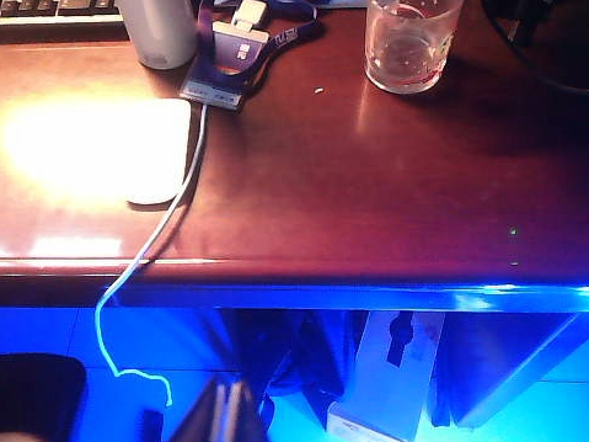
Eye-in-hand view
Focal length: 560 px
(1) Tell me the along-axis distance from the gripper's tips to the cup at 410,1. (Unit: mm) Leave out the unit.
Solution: 432
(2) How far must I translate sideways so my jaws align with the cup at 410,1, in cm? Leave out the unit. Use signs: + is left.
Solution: -11.6
